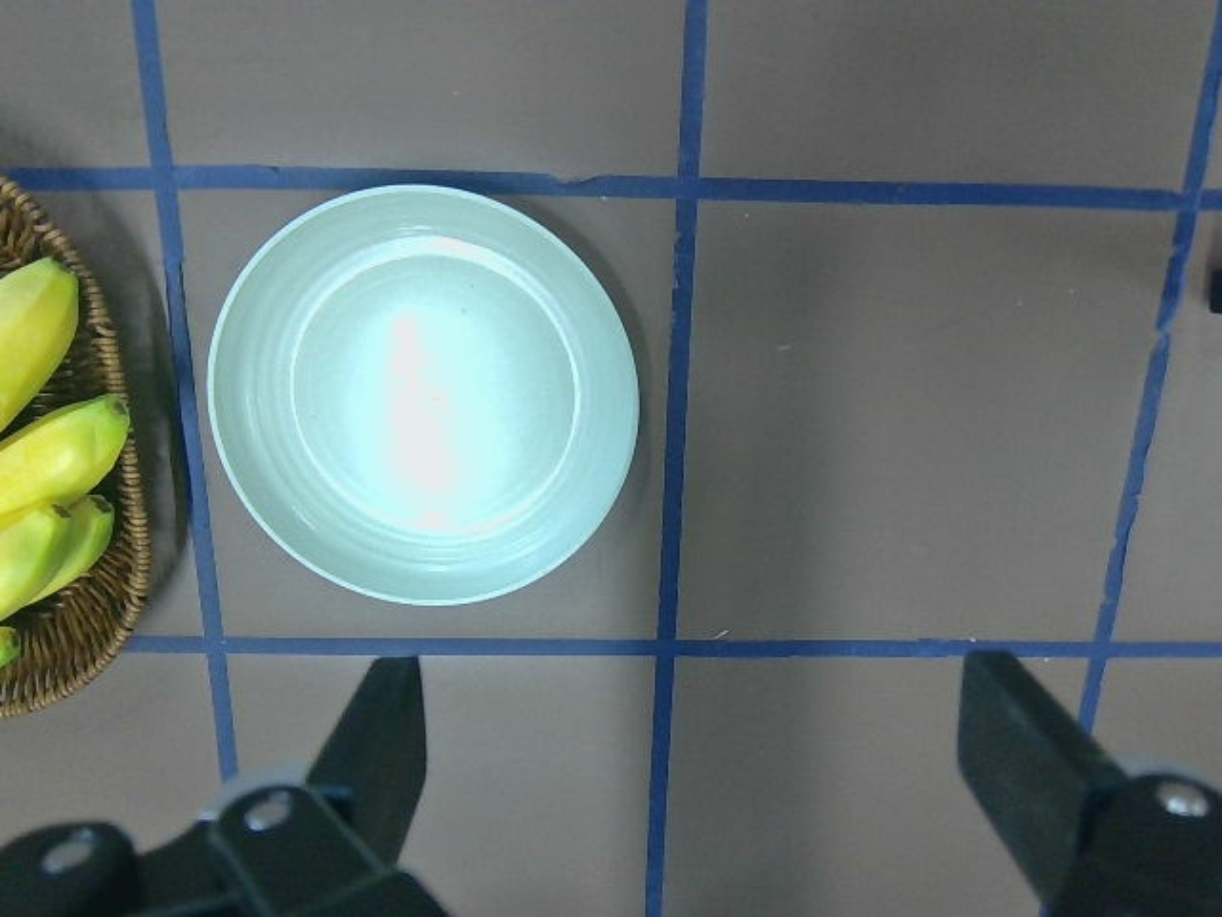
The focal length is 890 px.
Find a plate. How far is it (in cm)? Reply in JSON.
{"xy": [426, 400], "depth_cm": 42.7}
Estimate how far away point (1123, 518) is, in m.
0.47
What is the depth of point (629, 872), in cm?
51.8
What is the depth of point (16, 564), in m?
0.37
